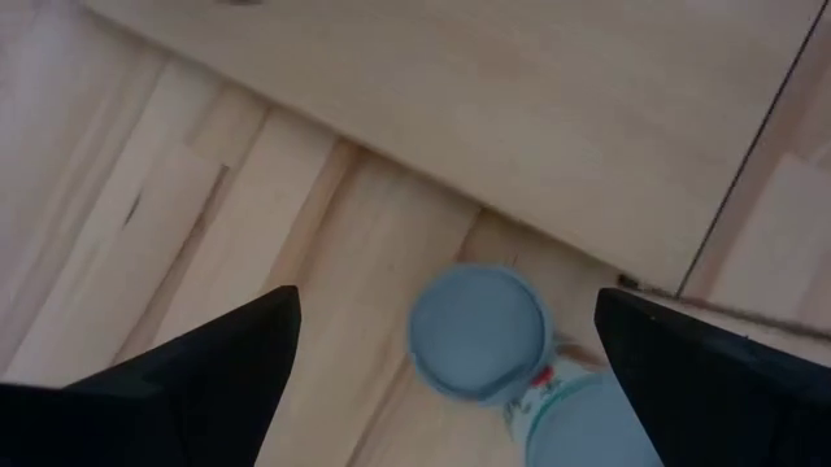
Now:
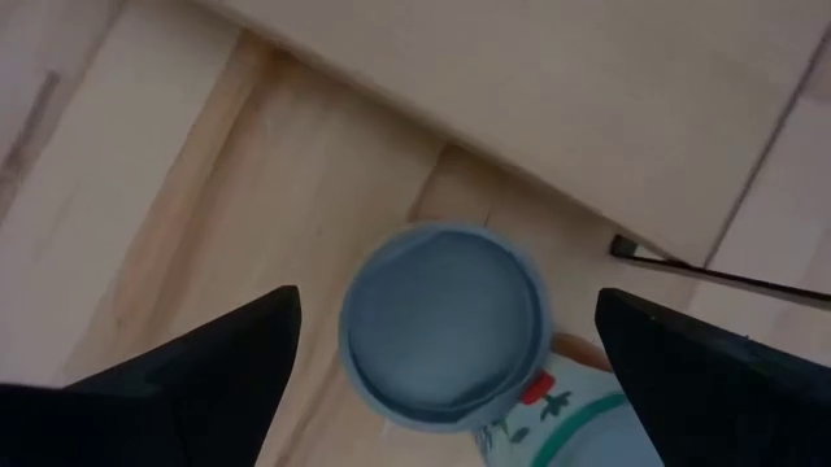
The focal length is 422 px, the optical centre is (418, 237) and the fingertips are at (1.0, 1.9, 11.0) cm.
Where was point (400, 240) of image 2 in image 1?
[447, 275]
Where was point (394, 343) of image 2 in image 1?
[444, 344]
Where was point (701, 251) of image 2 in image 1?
[676, 281]
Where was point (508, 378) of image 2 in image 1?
[524, 370]
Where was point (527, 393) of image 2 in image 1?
[535, 380]
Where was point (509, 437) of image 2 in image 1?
[522, 410]
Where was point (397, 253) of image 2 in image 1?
[443, 285]
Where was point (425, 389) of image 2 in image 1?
[466, 377]
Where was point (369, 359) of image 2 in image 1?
[428, 355]
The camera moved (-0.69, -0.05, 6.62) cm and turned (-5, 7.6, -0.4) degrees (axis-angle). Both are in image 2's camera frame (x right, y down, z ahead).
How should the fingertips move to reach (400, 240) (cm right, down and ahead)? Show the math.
In image 1: (447, 275)
Lens distortion: small
Corrected for the turn = (447, 275) rotated by (5, -7.6, 0.4) degrees = (391, 238)
Parallax in x = 391 - 400 = -9 px, too small to triangulate
Depth ~ 12.8 cm
Right of the camera = (x - centre x) * depth / focal length = (400 - 418) * 12.8 / 422 = -0.5 cm
Down from the camera = (y - centre y) * depth / focal length = (240 - 237) * 12.8 / 422 = 0.1 cm
From the fingertips = (right, down, depth) - fingertips = (-0.5, 0.1, 12.8) - (1.0, 1.9, 11.0) = (-1.5, -1.8, 1.8) cm
If I closed now, would that point be between the fingertips? no
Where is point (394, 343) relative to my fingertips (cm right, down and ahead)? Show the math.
In image 1: (444, 344)
Lens distortion: small
Corrected for the turn = (444, 344) rotated by (5, -7.6, 0.4) degrees = (387, 306)
Parallax in y = 306 - 343 = -37 px
Pixels from centre = 306 - 237 = 69 px
Depth = (focal length * move down - pixels from centre * move ahead) / parallax = (422 * (-0.05) - 69 * 6.62) / (-37) = (-21.1 - 456.78) / (-37) = -477.88 / (-37) = 12.9 cm
Right of the camera = (x - centre x) * depth / focal length = (394 - 418) * 12.9 / 422 = -0.7 cm
Down from the camera = (y - centre y) * depth / focal length = (343 - 237) * 12.9 / 422 = 3.2 cm
From the fingertips = (right, down, depth) - fingertips = (-0.7, 3.2, 12.9) - (1.0, 1.9, 11.0) = (-1.7, 1.3, 1.9) cm
If I closed now, would that point be between the fingertips? no
